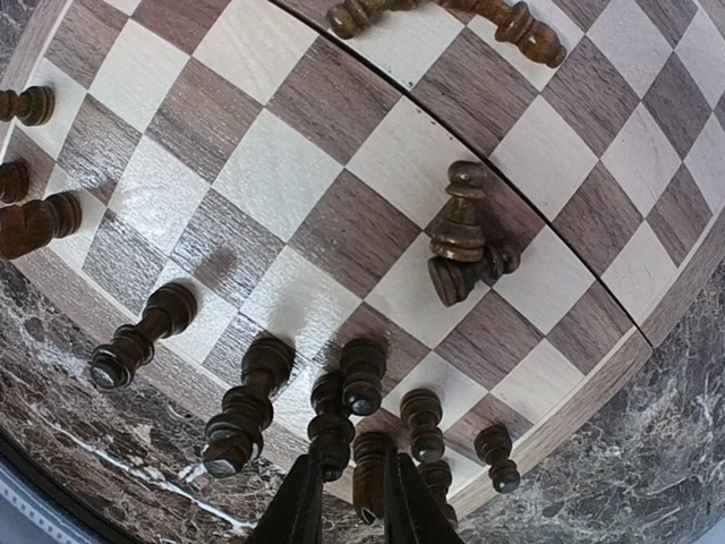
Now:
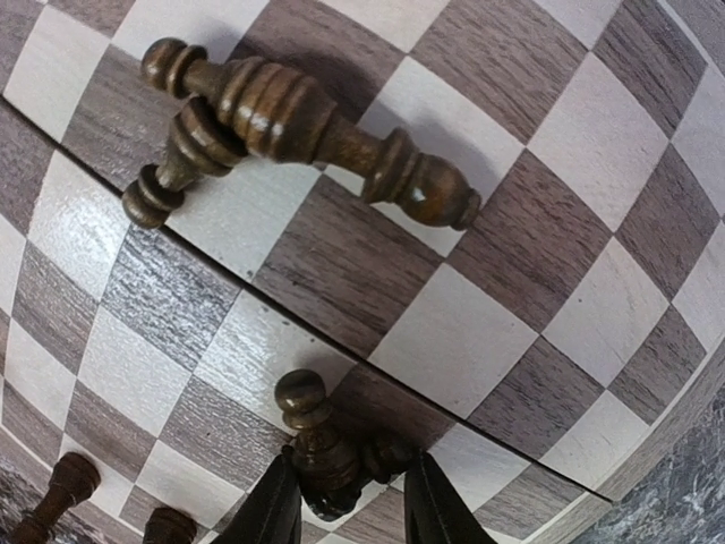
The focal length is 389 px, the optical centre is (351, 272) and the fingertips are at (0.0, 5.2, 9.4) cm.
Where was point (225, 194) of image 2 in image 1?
[399, 29]
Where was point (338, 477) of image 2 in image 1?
[470, 254]
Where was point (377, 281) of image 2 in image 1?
[498, 100]
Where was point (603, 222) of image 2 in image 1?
[633, 91]
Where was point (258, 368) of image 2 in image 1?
[405, 160]
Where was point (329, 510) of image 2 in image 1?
[452, 291]
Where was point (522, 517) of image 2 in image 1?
[587, 344]
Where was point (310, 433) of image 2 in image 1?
[464, 205]
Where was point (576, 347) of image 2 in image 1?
[622, 176]
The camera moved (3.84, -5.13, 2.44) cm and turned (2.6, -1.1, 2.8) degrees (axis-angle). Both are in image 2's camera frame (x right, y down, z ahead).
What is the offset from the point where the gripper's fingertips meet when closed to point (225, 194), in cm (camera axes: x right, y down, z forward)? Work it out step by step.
In image 1: (399, 29)
Lens distortion: significant, but it mostly cancels in the depth
With the camera's turn undone = (399, 29) rotated by (-2.6, 1.1, -2.8) degrees = (394, 50)
Disparity in x = 394 - 225 = 169 px
Pixels from centre = 394 - 351 = 43 px
Depth = (focal length * move right - pixels from centre * move ahead) / disparity = (389 * 3.84 - 43 * 2.44) / 169 = (1493.76 - 104.92) / 169 = 1388.84 / 169 = 8.2 cm
Right of the camera ≈ -2.8 cm
Down from the camera ≈ -1.7 cm
From the fingertips = (right, down, depth) - fingertips = (-2.8, -1.7, 8.2) - (0.0, 5.2, 9.4) = (-2.8, -6.9, -1.2) cm
Between the fingers? no
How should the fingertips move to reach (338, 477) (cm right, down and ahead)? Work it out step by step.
In image 1: (470, 254)
Lens distortion: too large to triangulate
Depth ≈ 8.1 cm
Right of the camera ≈ -0.3 cm
Down from the camera ≈ 4.7 cm
From the fingertips = (right, down, depth) - fingertips = (-0.3, 4.7, 8.1) - (0.0, 5.2, 9.4) = (-0.3, -0.5, -1.3) cm
Between the fingers? yes
